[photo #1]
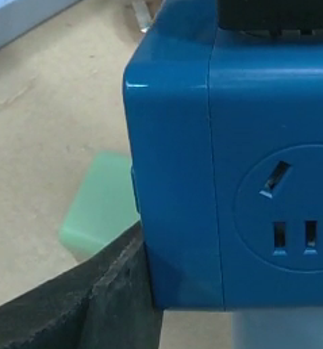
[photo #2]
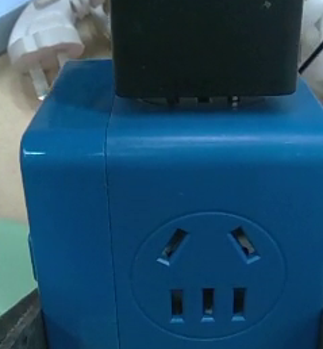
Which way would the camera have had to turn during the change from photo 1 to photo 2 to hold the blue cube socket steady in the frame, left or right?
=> Left
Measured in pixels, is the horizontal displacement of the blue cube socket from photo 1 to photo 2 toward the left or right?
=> Left
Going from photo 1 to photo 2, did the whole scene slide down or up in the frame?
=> Down
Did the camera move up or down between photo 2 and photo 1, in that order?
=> Down
